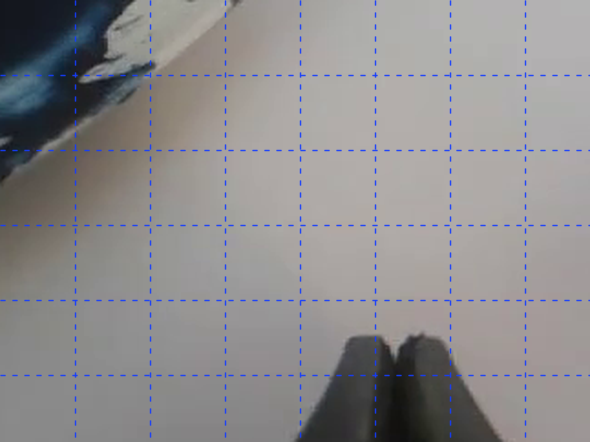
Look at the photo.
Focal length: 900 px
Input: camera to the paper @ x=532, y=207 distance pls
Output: 0.238 m.
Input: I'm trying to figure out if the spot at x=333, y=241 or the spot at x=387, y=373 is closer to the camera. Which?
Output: The spot at x=387, y=373.
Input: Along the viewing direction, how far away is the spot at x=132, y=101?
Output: 0.202 m.
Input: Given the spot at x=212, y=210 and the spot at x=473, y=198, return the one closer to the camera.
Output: The spot at x=212, y=210.
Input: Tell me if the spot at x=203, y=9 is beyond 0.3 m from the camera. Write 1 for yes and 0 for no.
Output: 0
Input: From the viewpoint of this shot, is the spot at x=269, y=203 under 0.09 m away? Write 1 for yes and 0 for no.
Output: 0
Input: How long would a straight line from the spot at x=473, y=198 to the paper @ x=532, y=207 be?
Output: 0.019 m.
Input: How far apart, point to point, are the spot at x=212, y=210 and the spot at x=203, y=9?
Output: 0.044 m.
